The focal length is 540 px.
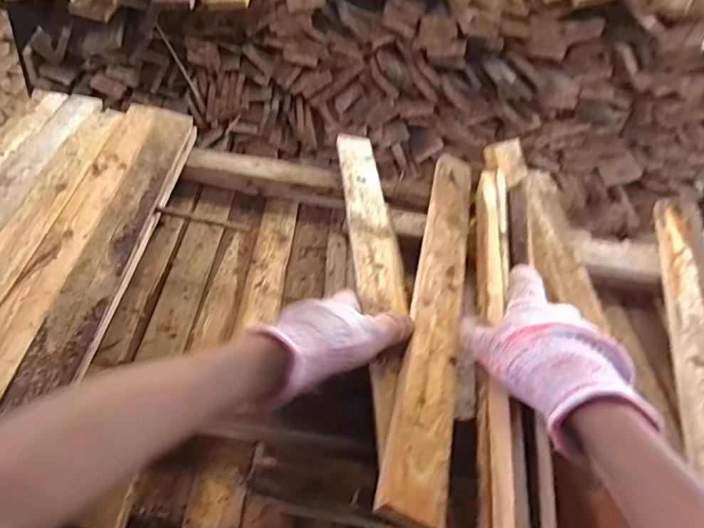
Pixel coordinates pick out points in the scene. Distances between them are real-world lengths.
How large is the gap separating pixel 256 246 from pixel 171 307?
132mm

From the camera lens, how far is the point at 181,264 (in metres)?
0.557

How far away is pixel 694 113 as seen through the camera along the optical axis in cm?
142.1

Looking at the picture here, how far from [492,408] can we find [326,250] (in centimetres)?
28.2

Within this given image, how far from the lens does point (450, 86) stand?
1.332 meters

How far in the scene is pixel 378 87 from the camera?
51.14 inches

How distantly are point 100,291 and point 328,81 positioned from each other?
3.161ft

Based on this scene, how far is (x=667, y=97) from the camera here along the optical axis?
4.542ft

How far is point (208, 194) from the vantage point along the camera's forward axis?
65.6 centimetres

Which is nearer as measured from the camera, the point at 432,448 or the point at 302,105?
the point at 432,448

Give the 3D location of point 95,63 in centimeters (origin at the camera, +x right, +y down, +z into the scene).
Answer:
(-59.4, -46.4, 117.5)

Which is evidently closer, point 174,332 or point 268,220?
point 174,332

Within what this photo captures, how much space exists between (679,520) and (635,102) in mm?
1340

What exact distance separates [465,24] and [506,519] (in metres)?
1.027

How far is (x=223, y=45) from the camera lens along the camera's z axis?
3.886ft

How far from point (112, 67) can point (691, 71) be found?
127.0 centimetres

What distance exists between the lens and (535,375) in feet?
1.236

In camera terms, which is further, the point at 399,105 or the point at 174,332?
the point at 399,105

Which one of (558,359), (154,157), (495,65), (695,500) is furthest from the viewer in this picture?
(495,65)

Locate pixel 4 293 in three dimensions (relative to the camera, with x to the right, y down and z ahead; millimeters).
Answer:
(-290, 24, 399)

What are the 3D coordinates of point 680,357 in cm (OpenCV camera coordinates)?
(29.4, 9.0, 56.3)

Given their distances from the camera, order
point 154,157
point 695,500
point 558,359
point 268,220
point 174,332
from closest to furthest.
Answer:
1. point 695,500
2. point 558,359
3. point 174,332
4. point 154,157
5. point 268,220

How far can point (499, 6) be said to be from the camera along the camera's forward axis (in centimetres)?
114.5
